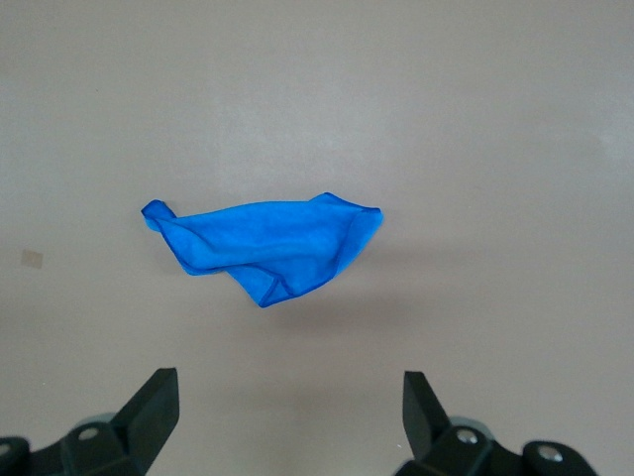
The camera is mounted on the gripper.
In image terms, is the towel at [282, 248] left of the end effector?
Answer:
Yes
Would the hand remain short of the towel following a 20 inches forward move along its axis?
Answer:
No
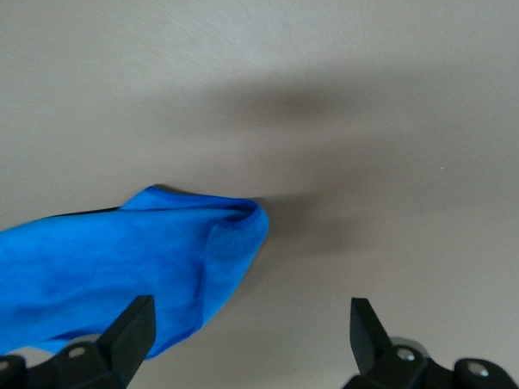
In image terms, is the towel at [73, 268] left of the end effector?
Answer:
Yes
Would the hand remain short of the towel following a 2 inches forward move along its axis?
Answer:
Yes
